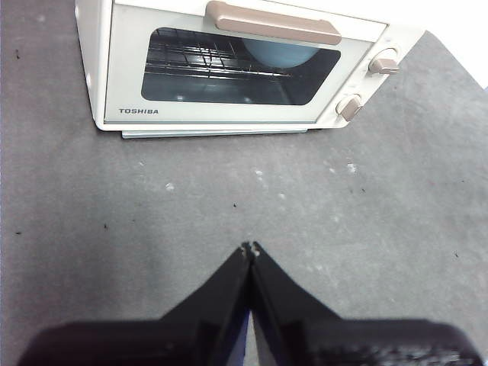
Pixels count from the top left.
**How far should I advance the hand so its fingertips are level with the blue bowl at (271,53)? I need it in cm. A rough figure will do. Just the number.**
30

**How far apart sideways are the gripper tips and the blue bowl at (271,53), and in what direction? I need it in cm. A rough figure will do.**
2 to the right

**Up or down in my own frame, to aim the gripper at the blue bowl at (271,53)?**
up

